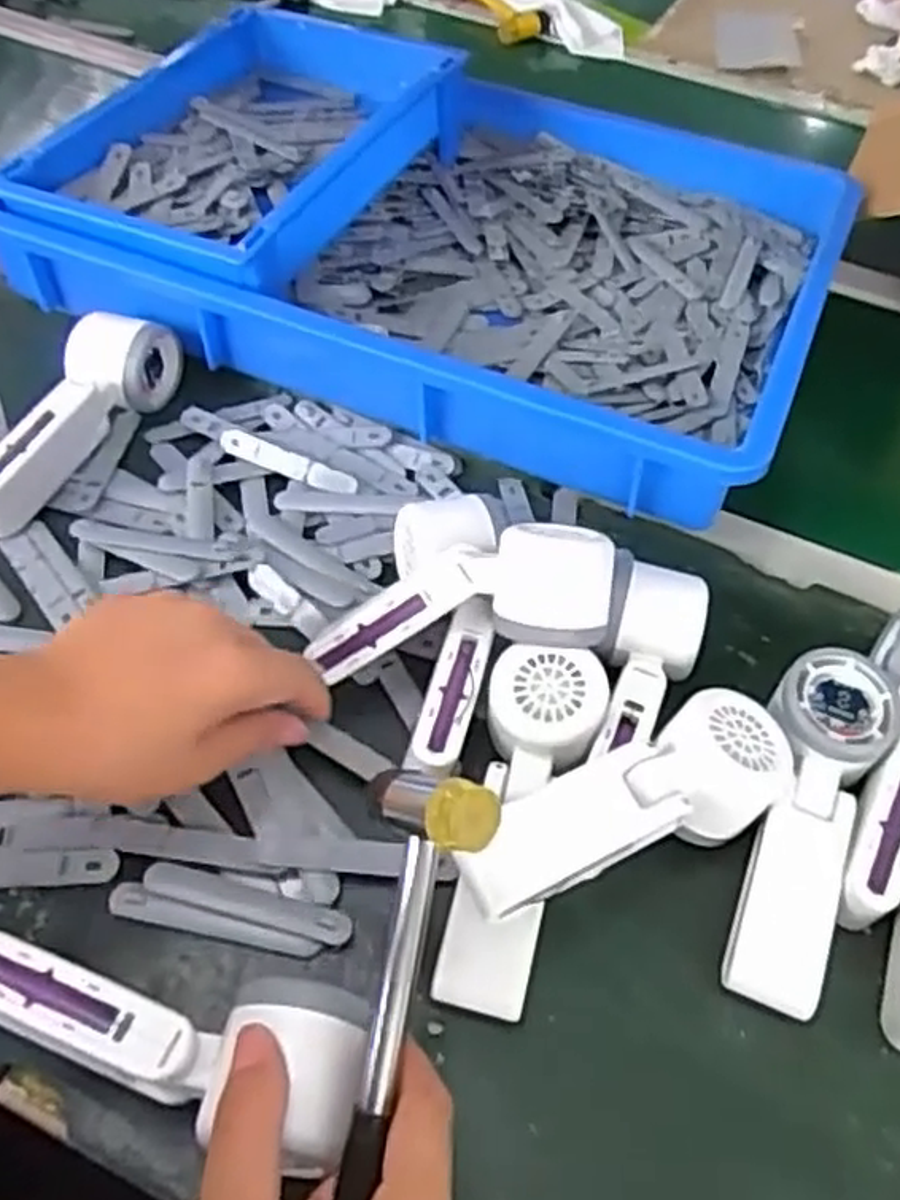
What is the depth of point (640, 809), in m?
0.44
